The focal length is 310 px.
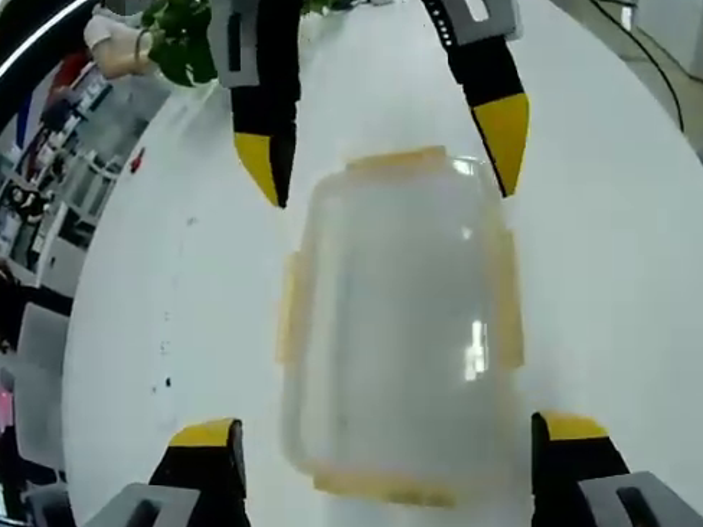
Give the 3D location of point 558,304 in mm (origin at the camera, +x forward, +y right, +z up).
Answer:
(165, 134, -26)

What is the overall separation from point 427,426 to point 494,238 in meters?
0.139

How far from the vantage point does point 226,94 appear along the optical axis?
21.61 inches

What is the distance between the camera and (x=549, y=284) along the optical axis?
0.173 meters

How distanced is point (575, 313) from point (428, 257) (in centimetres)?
11.3

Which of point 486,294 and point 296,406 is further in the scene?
point 296,406

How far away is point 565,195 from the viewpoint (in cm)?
19.1

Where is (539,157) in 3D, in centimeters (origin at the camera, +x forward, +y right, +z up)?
(21.2, 15.5, 9.3)

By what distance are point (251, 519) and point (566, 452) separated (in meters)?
0.251

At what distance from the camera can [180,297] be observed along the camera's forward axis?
318 mm

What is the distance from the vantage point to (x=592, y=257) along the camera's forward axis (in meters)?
0.165

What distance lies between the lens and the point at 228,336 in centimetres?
26.3

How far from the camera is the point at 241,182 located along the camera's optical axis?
35.5 cm

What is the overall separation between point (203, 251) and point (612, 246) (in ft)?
1.308

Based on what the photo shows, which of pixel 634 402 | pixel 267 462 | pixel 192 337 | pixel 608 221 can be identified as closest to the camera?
pixel 634 402

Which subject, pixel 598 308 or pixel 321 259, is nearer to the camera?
pixel 598 308

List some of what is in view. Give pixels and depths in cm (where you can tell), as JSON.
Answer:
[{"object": "white table", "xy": [638, 221], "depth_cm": 15.5}, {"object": "clear plastic food container", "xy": [401, 321]}]

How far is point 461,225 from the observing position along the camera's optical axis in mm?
217
